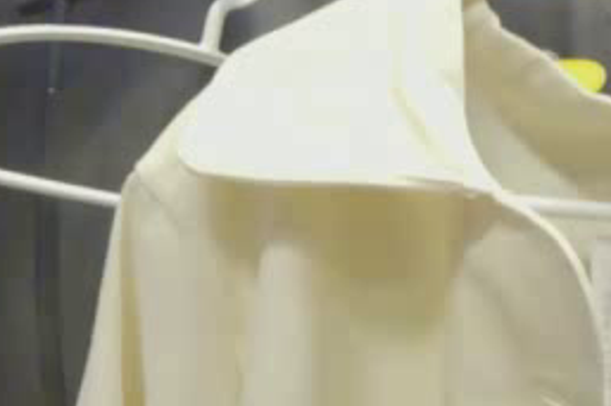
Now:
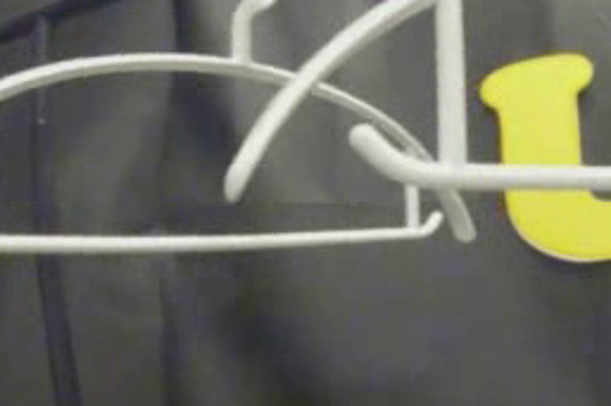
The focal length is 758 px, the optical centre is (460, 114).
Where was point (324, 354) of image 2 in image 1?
hidden
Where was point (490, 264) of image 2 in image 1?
hidden
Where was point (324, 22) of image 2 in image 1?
hidden
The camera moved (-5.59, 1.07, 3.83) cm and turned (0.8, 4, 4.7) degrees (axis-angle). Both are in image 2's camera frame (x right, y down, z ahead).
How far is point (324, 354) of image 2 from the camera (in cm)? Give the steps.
In image 1: hidden, so can't triangulate
Depth by eye ≈ 100.4 cm
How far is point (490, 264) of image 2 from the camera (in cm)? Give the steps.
In image 1: hidden, so can't triangulate
Depth by eye ≈ 96.2 cm
